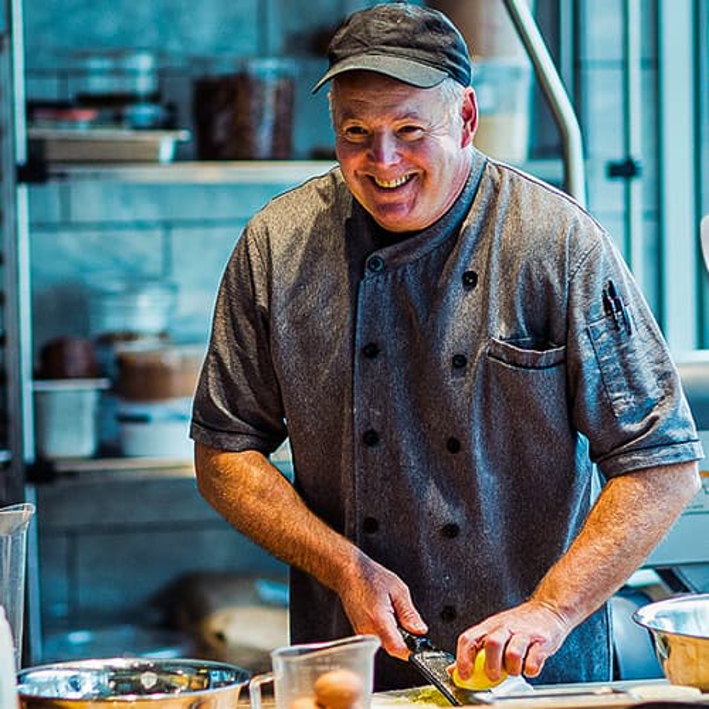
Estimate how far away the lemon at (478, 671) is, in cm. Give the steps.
Endpoints: (451, 673), (507, 677)
Real size ≈ 5.7 cm
Apparent size = √((507 − 451)² + (677 − 673)²) = 56 px
Focal length ≈ 2450 px
Depth = focal length × real size ÷ apparent size = 2450 × 5.7 ÷ 56 = 249.4 cm
